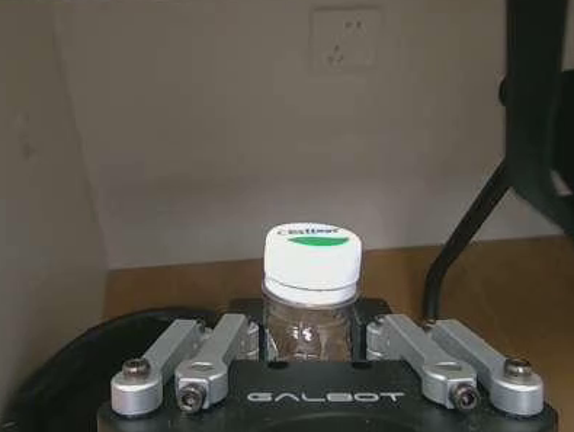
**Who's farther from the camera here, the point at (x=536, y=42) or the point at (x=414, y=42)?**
point at (x=414, y=42)

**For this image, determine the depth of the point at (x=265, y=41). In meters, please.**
0.697

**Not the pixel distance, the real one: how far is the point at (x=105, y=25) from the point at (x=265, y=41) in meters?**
0.192

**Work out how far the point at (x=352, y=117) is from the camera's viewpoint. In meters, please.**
0.796

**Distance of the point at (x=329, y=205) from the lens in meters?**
0.905

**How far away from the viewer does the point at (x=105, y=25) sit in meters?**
0.652

